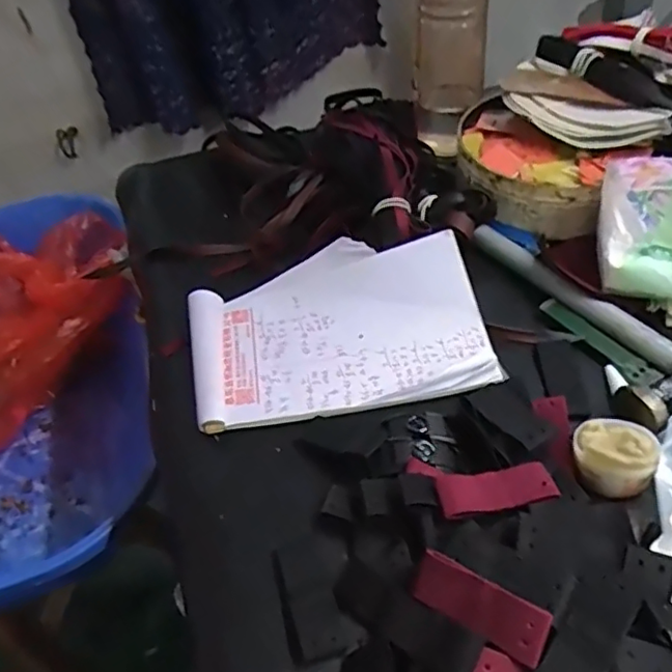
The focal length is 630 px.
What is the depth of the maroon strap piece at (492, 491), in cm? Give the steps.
Opposite edges: (406, 472), (552, 478)
Real size: about 8.4 cm
Apparent size = sqrt((552 - 406)^2 + (478 - 472)^2) = 146 px
Depth = focal length * real size / apparent size = 630 * 8.4 / 146 = 36.2 cm
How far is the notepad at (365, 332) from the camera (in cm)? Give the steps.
Opposite edges: (191, 354), (478, 304)
Real size: about 22.3 cm
Apparent size = sqrt((478 - 191)^2 + (354 - 304)^2) = 291 px
Depth = focal length * real size / apparent size = 630 * 22.3 / 291 = 48.3 cm
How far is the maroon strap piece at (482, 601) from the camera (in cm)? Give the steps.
Opposite edges: (417, 573), (545, 643)
Real size: about 7.1 cm
Apparent size = sqrt((545 - 417)^2 + (643 - 573)^2) = 146 px
Depth = focal length * real size / apparent size = 630 * 7.1 / 146 = 30.6 cm
